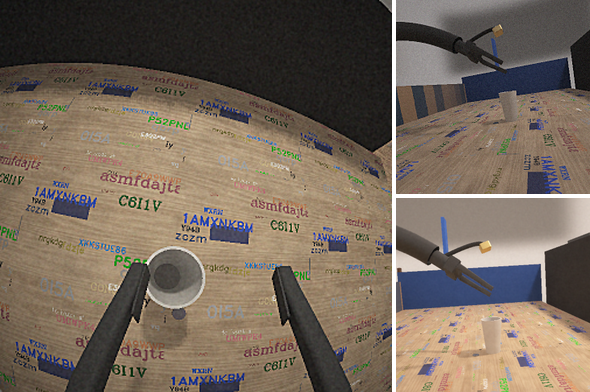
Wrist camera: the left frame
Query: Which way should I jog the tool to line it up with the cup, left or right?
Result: left
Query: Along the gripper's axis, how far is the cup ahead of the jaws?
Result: 10.4 centimetres
